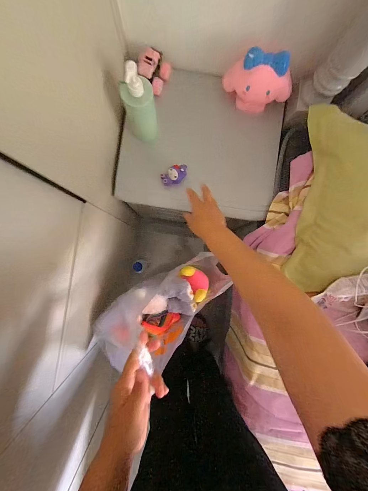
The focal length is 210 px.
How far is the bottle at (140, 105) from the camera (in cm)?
47.9
